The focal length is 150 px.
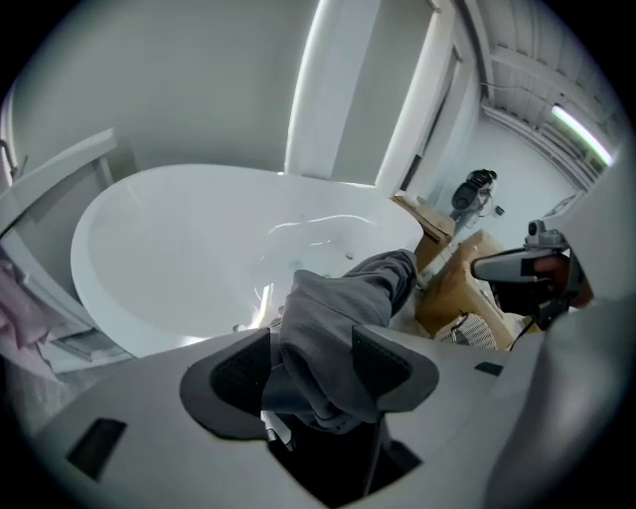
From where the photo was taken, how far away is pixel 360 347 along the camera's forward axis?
7.7cm

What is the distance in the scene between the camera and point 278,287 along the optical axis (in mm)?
699

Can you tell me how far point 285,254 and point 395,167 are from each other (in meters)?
1.285

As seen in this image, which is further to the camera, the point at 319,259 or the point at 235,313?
the point at 319,259

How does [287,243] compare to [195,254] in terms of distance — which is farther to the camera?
[287,243]

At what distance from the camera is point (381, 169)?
1.293 meters

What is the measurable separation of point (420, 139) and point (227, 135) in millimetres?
1484

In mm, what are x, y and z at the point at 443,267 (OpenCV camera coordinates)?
(1131, 119, 1060)

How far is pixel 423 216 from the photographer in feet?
2.766

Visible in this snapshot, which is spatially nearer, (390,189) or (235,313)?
(235,313)

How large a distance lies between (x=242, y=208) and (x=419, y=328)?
126.7 centimetres

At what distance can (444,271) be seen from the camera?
3.148 feet

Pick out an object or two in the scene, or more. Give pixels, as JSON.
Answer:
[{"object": "cloth", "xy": [334, 318]}]

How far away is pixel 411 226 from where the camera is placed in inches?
29.93

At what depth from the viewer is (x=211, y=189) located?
0.463m

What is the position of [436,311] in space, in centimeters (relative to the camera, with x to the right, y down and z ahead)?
(76.9, 35.9, 74.6)

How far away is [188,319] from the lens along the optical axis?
0.425 metres

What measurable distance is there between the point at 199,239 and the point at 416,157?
2476 millimetres
